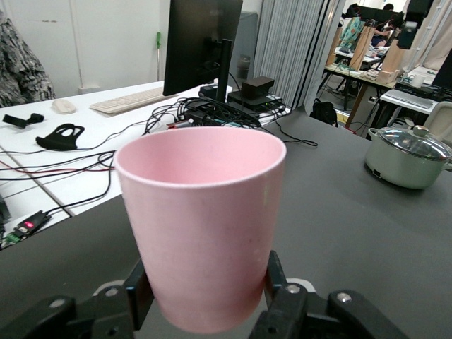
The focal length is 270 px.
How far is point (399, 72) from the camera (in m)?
2.32
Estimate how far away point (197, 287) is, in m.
0.11
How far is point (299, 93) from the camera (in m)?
1.43
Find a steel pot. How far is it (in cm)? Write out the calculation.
Position in the image: (407, 158)
Opposite edges: (408, 130), (408, 187)
Size in pixels = 187 − 130 = 57 px
True size ≈ 20.3 cm
Distance from the camera = focal length × true size ÷ size in pixels = 270 × 20.3 ÷ 57 = 96.2 cm
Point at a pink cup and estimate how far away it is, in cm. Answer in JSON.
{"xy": [201, 186], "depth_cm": 8.8}
